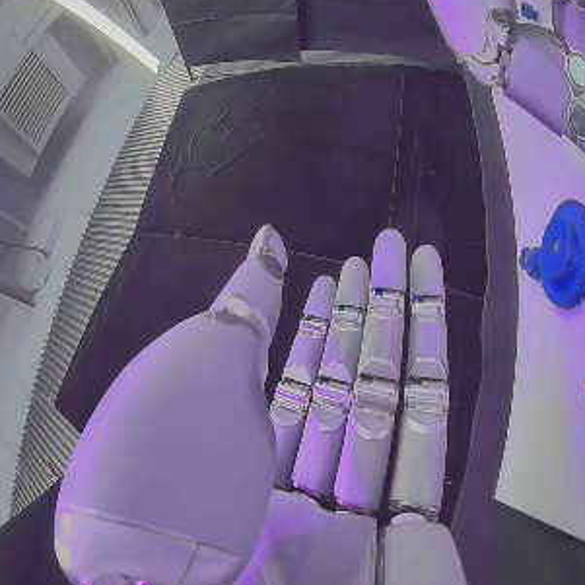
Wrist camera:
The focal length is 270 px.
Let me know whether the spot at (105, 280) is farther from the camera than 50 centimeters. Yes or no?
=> Yes
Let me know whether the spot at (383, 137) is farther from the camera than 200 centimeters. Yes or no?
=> No
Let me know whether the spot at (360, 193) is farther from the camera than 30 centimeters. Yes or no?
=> Yes
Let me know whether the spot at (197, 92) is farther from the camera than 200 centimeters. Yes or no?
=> No
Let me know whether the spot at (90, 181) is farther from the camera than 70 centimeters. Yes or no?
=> Yes
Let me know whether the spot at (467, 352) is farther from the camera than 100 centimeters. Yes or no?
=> No
